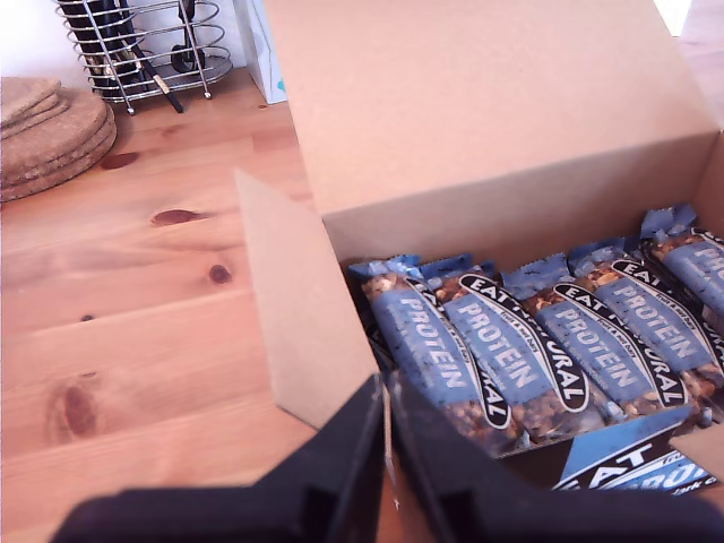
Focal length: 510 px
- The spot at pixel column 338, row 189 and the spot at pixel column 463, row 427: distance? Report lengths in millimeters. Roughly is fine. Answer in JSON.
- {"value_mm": 131}
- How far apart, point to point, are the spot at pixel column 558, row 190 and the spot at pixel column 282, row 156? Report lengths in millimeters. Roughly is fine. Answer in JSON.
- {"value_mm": 280}
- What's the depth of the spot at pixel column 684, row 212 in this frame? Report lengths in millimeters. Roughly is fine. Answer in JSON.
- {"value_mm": 312}
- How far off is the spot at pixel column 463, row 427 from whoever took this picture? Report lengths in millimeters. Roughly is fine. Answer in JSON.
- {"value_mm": 214}
